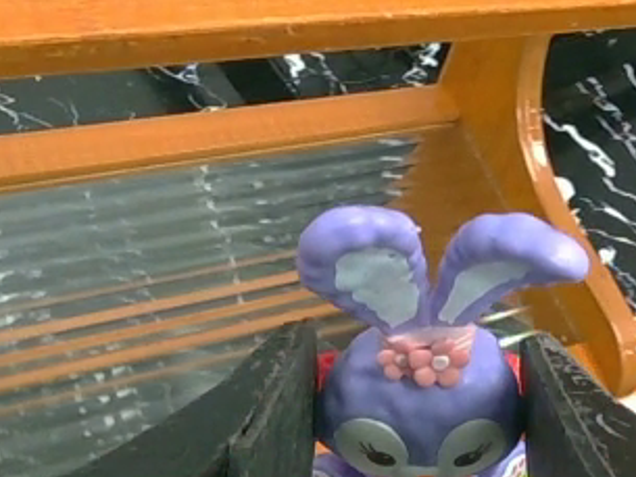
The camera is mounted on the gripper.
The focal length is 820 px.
### Quick sanity check: the purple bunny toy at column 418, row 407 more than 300mm out from the camera? Yes or no? Don't guess: give "skip" if it isn't shown.
no

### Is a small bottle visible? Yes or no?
no

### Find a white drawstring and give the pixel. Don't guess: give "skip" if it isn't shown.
skip

